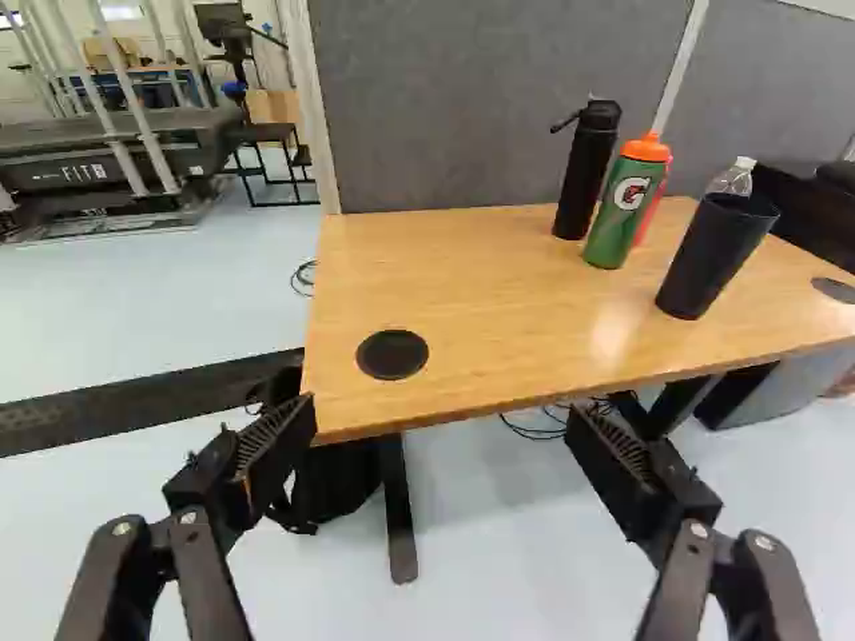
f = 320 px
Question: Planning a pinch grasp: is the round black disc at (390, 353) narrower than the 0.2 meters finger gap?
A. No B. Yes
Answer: B

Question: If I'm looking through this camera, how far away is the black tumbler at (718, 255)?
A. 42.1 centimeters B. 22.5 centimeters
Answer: A

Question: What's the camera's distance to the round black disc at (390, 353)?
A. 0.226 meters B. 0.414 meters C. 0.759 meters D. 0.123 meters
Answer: B

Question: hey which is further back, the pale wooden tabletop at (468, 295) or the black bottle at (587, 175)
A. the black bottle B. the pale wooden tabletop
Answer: A

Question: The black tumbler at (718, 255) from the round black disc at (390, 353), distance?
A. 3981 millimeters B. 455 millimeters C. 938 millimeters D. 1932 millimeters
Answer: B

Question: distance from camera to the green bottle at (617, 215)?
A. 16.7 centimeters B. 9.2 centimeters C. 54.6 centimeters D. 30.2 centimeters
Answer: C

